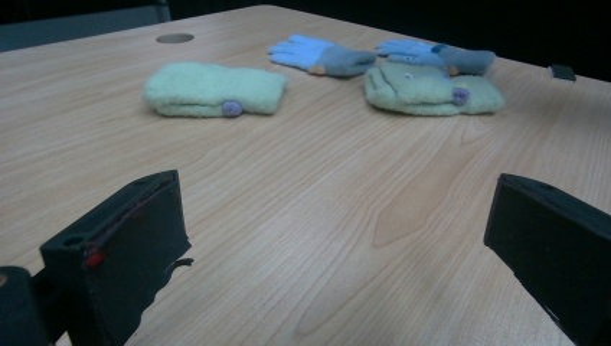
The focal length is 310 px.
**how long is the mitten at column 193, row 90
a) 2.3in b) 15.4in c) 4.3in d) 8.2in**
c) 4.3in

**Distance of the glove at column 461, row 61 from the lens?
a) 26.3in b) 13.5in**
b) 13.5in

